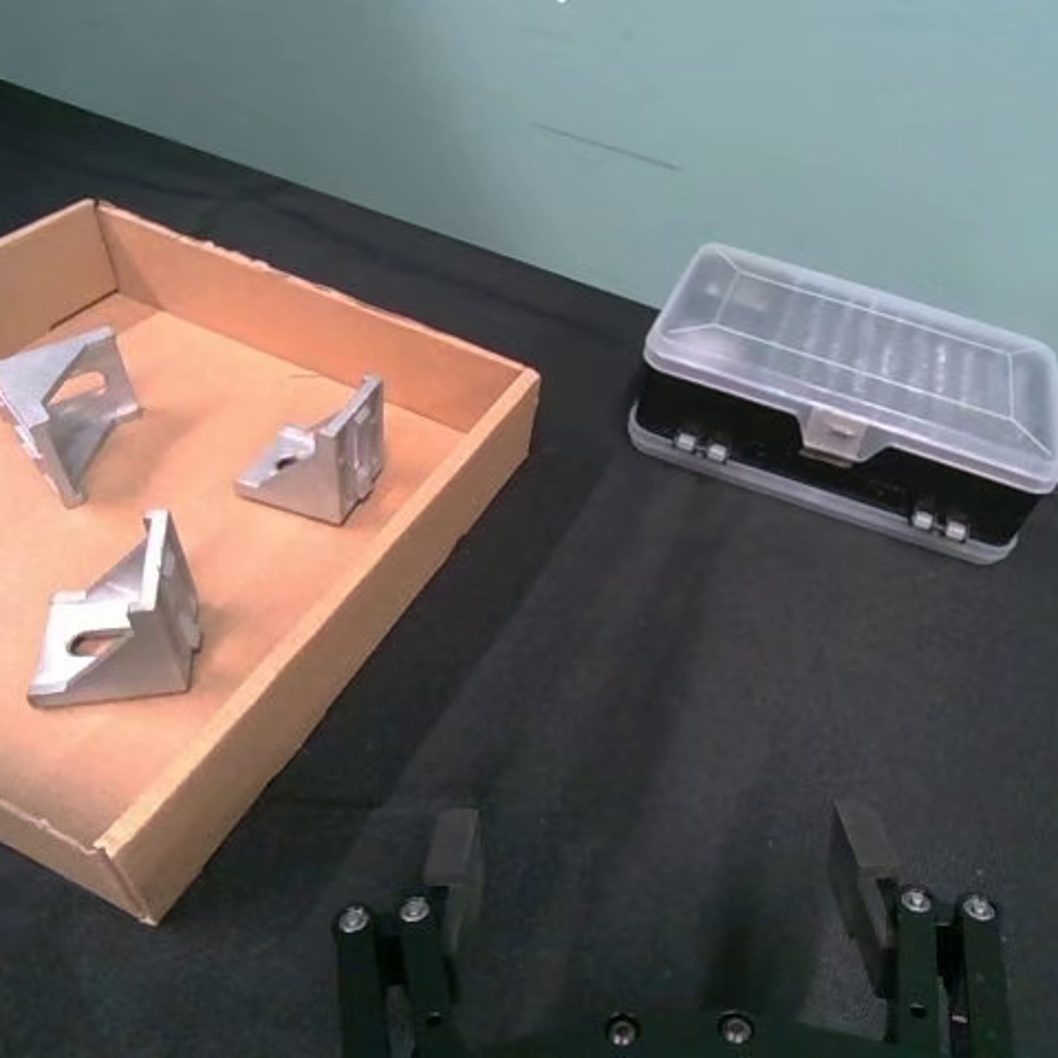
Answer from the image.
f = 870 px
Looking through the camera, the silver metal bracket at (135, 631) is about 22 centimeters away.
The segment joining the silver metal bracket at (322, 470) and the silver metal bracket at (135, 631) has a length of 8 centimeters.
